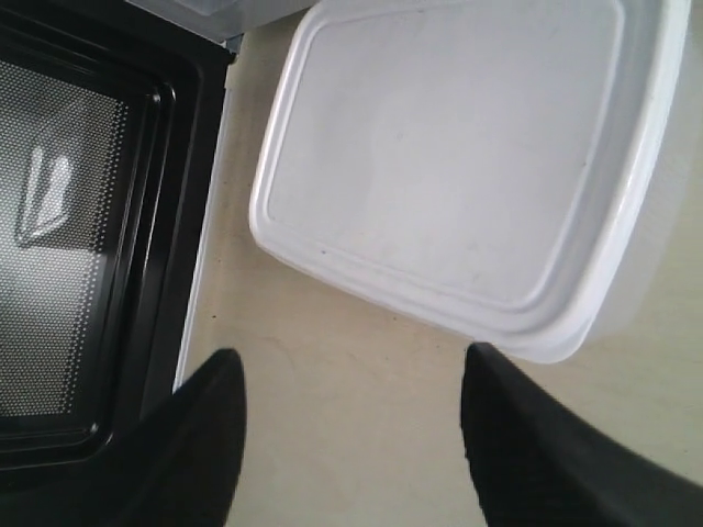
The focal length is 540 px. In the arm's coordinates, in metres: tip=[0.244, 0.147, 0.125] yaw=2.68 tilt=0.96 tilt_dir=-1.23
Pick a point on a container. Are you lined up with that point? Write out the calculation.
Container: at (449, 166)
Going straight down, the gripper lands at: (591, 387)
Error right in the picture ≈ -0.024 m
Error up in the picture ≈ 0.082 m
Picture right, in the arm's axes = (cos(yaw), sin(yaw)) = (cos(2.68), sin(2.68)) = (-0.895, 0.445)
Picture up, in the arm's axes = (-sin(yaw), cos(yaw)) = (-0.445, -0.895)
Move = error right × picture right + error up × picture up = -0.024 × (-0.895, 0.445) + 0.082 × (-0.445, -0.895) = (-0.015, -0.084) m
Target = tip + move = (0.244, 0.147) + (-0.015, -0.084) = (0.229, 0.063) m
Distance to move = √((-0.015)² + (-0.084)²) = 0.085 m
Lined up (within 0.02 m)? 0.085 ≥ 0.02, so no
